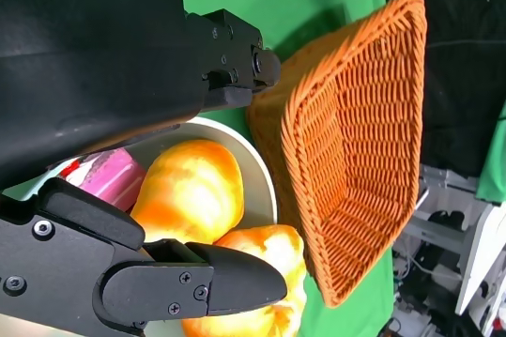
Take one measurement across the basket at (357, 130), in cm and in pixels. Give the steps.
Physical span ≈ 28.6 cm
Edges: (326, 305), (338, 29)
Apparent span = √((338 − 326)² + (305 − 29)²) = 276 px
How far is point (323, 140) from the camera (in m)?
0.425
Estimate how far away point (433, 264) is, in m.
1.716
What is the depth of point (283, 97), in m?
0.289
